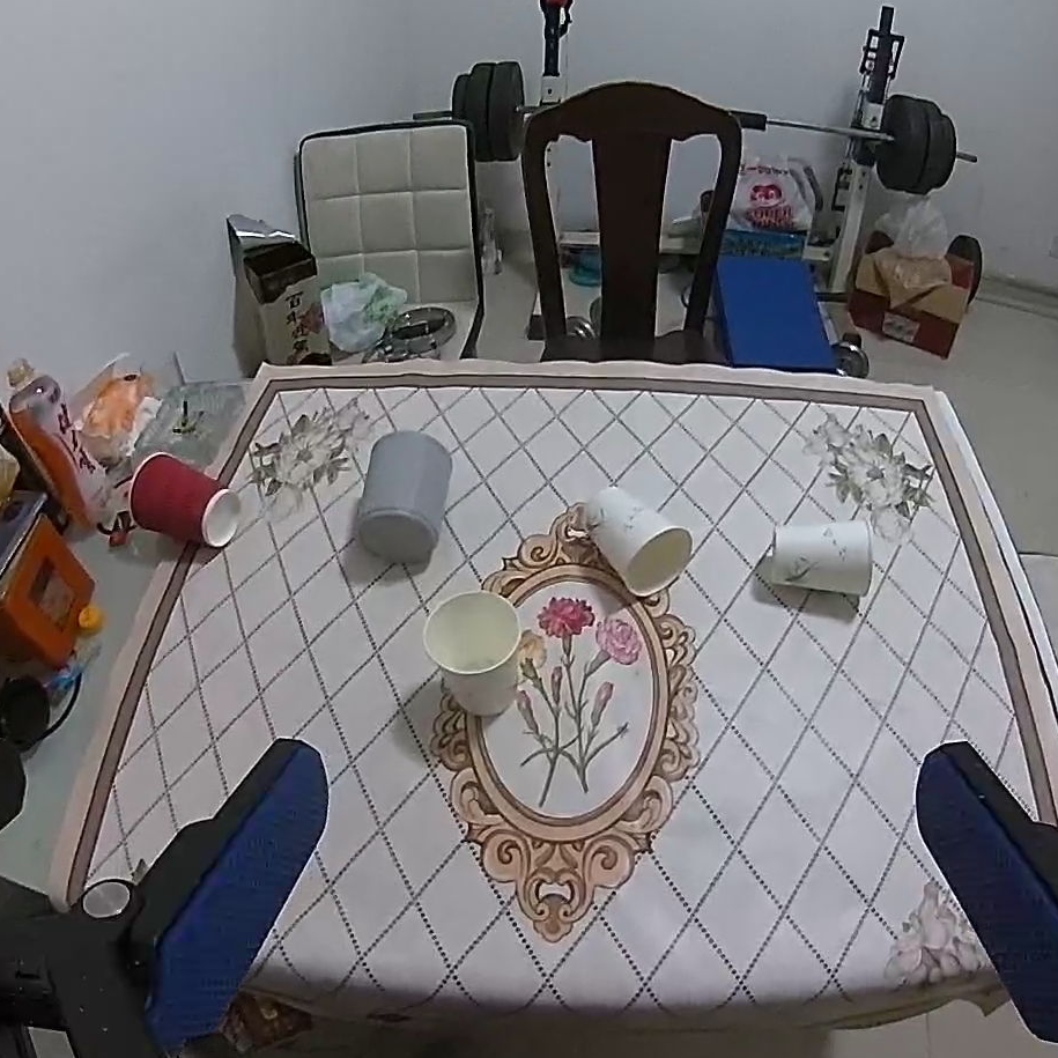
the red cup at [184, 498] / the grey mug at [404, 496] distance: 10 inches
real length of the grey mug at [404, 496]: 5 inches
breadth of the grey mug at [404, 496]: 3 inches
the worktop at [742, 857] observed depth: 20 inches
